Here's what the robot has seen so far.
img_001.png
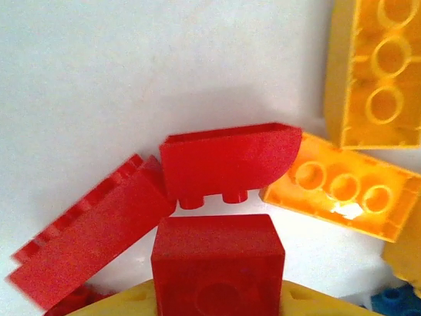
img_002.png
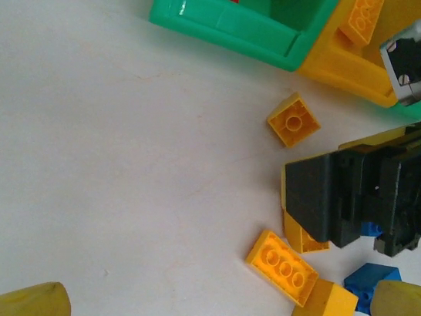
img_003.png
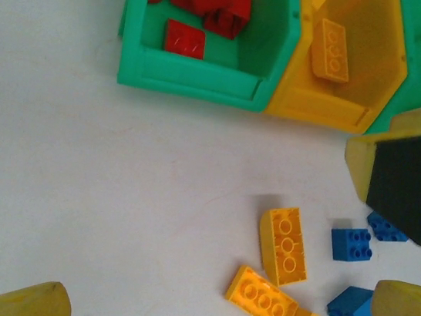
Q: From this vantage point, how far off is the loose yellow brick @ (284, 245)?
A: ~26.6 cm
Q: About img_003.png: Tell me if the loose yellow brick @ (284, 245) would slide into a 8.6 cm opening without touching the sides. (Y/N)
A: Y
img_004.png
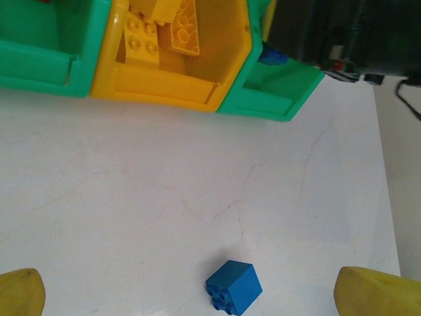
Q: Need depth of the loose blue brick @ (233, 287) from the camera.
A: ~26.6 cm
